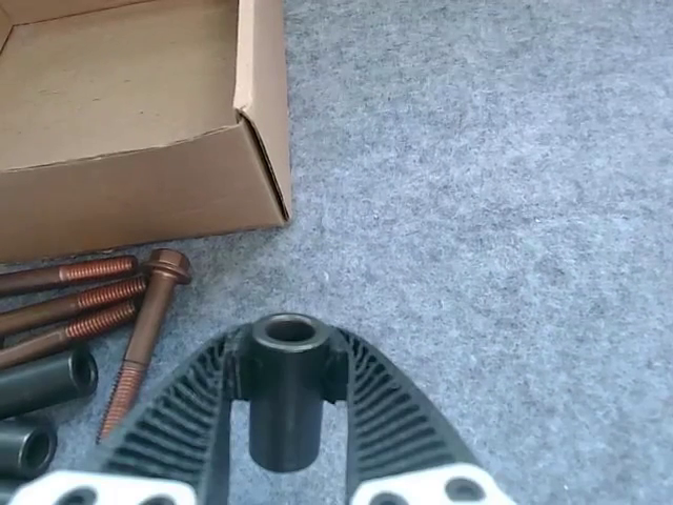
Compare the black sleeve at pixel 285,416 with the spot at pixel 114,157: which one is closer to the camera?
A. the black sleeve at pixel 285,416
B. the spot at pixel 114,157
A
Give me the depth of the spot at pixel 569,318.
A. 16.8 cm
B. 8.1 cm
A
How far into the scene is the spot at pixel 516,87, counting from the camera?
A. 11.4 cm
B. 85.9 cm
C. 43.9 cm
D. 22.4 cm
D
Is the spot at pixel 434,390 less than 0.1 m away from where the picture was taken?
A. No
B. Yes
A
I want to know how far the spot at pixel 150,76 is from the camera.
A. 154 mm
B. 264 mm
B
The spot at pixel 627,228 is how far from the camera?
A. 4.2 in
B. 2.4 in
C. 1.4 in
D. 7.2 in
D
